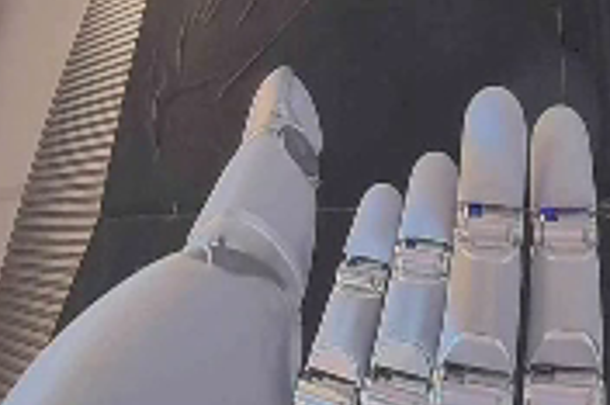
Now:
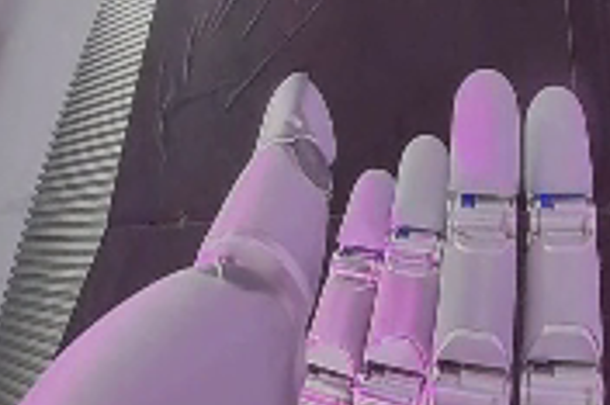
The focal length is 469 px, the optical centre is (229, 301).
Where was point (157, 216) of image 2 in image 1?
[149, 207]
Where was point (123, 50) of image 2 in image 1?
[115, 38]
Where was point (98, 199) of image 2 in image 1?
[91, 188]
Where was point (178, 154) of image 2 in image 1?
[170, 144]
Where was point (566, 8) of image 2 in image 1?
[558, 7]
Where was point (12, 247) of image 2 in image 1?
[4, 236]
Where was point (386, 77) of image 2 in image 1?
[378, 72]
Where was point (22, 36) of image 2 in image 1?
[14, 22]
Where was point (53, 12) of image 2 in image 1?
out of view
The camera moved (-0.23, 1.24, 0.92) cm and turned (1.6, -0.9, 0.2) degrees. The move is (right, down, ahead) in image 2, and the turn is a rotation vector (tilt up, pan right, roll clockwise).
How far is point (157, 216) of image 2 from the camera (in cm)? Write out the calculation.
Same point in image 1: (149, 207)
Lens distortion: too large to triangulate
Estimated depth ≈ 106.0 cm
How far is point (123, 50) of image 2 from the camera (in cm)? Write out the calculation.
Same point in image 1: (115, 38)
Lens distortion: too large to triangulate
Estimated depth ≈ 137.0 cm
